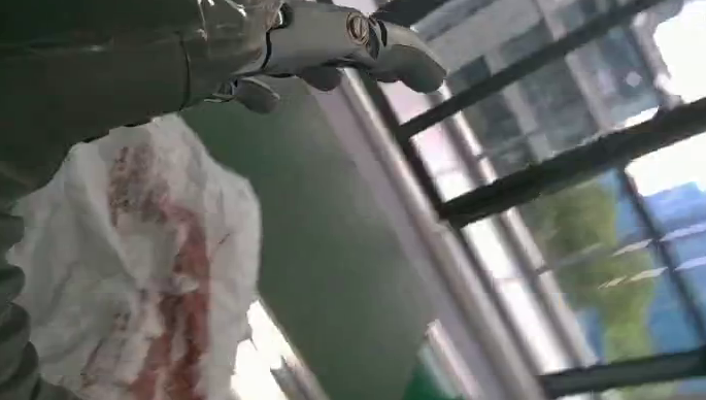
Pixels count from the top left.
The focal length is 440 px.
the spot at (111, 210) ↔ the bag at (156, 288) distance = 60 mm
sensor-to-spot at (121, 202) distance = 295 mm
farther of the spot at (111, 210) and the spot at (39, 326) = the spot at (111, 210)
